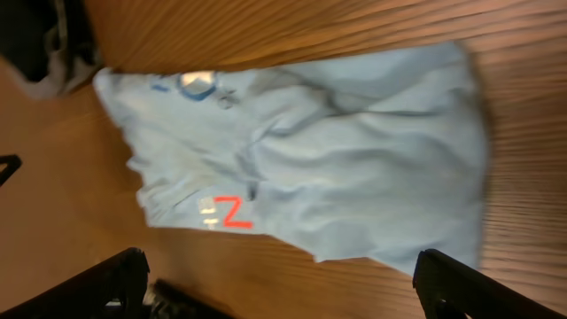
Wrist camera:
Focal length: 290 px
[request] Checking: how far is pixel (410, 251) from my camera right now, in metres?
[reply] 0.216m
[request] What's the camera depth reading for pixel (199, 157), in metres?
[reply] 0.345m
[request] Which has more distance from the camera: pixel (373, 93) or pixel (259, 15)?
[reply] pixel (259, 15)
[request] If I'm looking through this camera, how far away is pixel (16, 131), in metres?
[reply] 0.825m
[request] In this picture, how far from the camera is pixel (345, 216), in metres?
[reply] 0.230m
